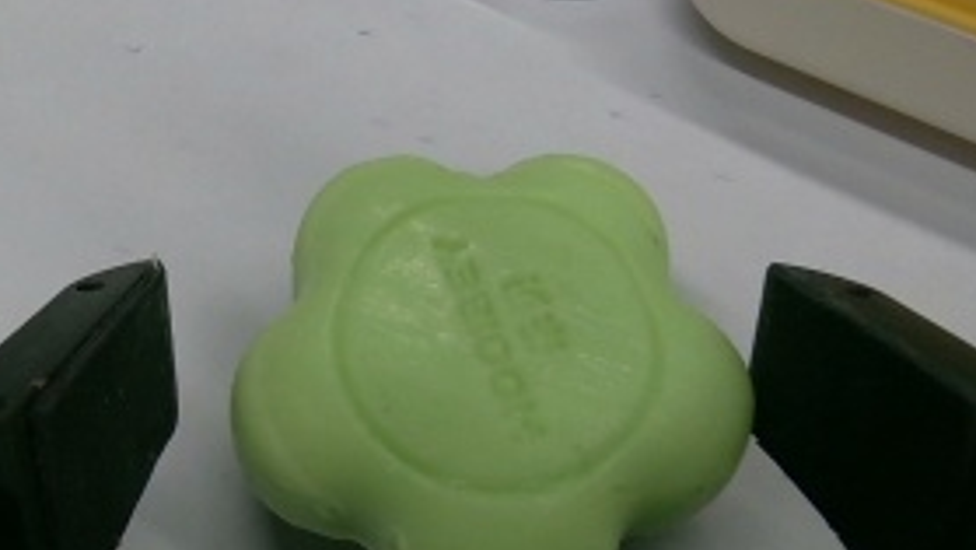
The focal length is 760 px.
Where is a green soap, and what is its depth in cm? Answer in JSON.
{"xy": [491, 408], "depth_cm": 8.7}
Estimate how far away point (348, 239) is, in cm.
9.8
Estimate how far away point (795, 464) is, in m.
0.087
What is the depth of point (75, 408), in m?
0.069
